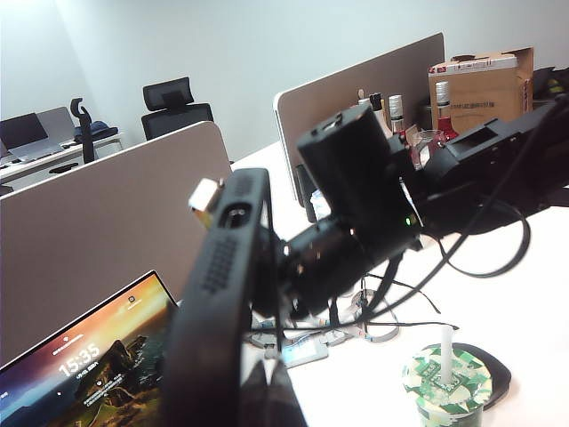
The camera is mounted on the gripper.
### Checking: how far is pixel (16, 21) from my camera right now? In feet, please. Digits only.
12.9

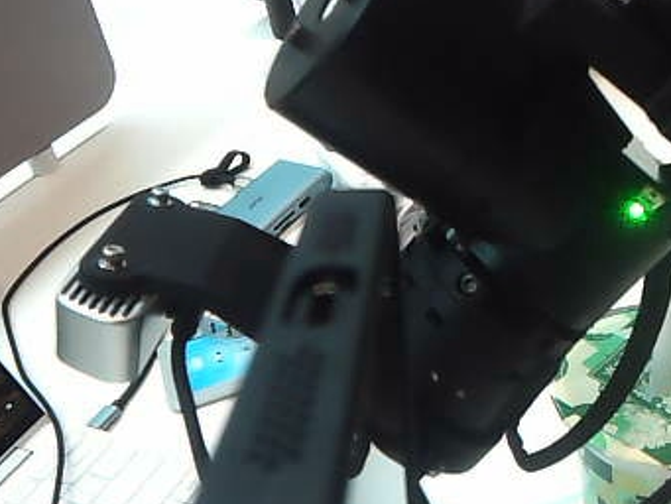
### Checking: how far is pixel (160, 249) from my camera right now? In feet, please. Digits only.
0.8

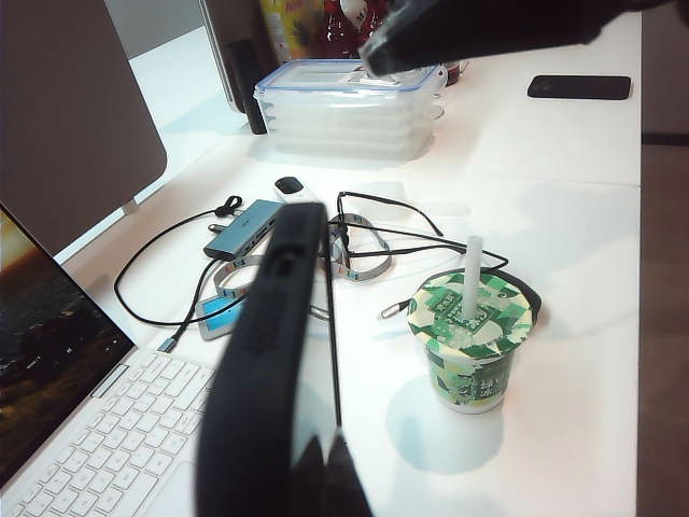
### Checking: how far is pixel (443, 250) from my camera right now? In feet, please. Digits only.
1.9

